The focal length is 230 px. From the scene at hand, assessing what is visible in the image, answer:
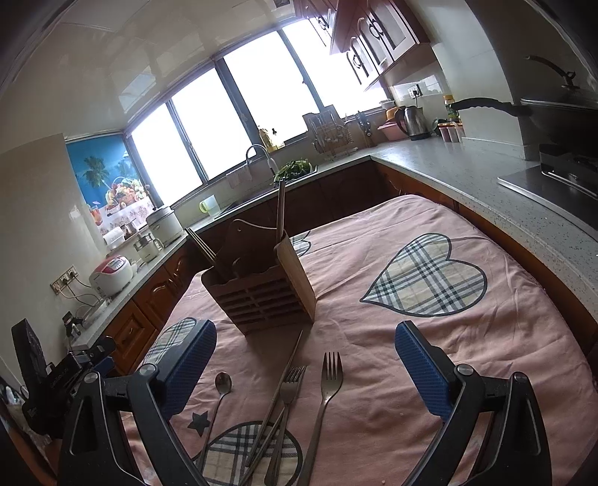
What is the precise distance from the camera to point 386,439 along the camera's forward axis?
0.515 ft

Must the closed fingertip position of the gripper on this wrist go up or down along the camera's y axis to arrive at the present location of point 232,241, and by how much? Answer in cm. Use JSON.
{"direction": "up", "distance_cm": 6.1}

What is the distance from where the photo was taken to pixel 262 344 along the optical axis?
35.7cm

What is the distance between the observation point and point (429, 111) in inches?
43.94

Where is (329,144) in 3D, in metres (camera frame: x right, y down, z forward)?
(0.185, -0.824, 1.554)

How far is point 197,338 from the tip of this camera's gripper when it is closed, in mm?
62

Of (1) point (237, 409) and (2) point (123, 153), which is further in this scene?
(2) point (123, 153)

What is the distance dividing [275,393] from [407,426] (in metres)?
0.167

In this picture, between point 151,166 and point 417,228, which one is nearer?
point 417,228

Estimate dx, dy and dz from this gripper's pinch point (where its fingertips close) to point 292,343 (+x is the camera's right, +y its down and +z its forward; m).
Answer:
(-0.018, 0.096, 0.203)

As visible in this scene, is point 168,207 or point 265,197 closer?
point 265,197

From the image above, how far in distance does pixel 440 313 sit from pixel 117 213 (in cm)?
241.0

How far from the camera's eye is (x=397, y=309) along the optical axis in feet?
0.982

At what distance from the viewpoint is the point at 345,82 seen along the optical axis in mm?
1597

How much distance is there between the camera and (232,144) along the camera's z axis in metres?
1.950

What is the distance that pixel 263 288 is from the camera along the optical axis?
0.335 m

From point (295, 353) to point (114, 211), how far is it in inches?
88.05

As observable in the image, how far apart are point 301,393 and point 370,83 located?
176.0 cm

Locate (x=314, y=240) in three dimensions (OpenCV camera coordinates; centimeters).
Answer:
(2.8, -4.1, 61.4)

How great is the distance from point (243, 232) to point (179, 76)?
2379 millimetres

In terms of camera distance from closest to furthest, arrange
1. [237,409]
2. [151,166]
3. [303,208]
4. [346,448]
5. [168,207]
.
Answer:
[346,448], [237,409], [303,208], [168,207], [151,166]

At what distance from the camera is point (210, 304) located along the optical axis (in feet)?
1.812

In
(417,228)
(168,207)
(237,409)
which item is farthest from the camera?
(168,207)

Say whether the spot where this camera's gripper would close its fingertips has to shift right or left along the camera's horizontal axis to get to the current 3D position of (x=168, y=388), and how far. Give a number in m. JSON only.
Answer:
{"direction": "left", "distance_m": 0.049}

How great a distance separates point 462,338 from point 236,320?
0.348 metres

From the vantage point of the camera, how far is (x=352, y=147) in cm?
157.3

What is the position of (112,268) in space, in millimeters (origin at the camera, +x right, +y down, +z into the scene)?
(-1154, 73, 1029)
